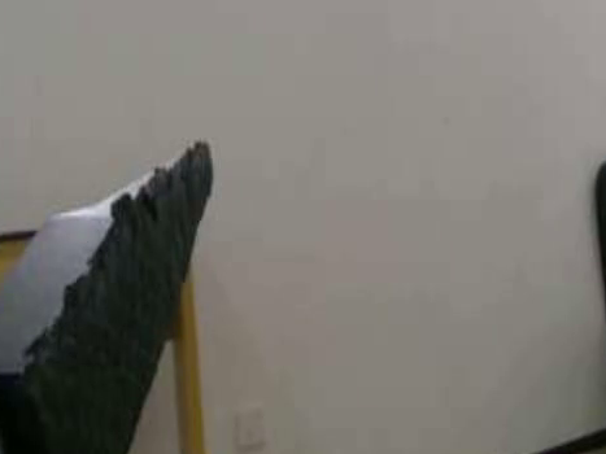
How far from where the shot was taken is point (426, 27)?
209.8 cm

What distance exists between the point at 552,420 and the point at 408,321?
2.037 ft

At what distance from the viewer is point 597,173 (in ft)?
7.410

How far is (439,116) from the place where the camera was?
6.895 feet

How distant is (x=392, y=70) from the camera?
2.061 meters

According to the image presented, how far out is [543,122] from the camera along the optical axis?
2205 millimetres

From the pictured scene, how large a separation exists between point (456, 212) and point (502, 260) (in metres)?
0.222

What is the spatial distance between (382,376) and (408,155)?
546 mm

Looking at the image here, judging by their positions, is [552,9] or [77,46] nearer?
[77,46]

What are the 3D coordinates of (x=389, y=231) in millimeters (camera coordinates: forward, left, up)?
(2051, -290, -11)

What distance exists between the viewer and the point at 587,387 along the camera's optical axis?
7.251 feet

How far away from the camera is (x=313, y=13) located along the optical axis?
199.9 centimetres

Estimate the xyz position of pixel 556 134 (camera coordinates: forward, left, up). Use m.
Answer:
(2.218, -0.941, 0.256)

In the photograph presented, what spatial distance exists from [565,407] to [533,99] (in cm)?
85.0

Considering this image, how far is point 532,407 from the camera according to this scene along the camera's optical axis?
7.043 feet

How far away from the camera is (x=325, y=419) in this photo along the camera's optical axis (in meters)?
1.970

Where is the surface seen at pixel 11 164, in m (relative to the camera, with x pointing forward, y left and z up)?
(1.796, 0.738, 0.128)

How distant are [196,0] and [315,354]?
34.18 inches

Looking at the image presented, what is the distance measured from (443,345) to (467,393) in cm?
15.1
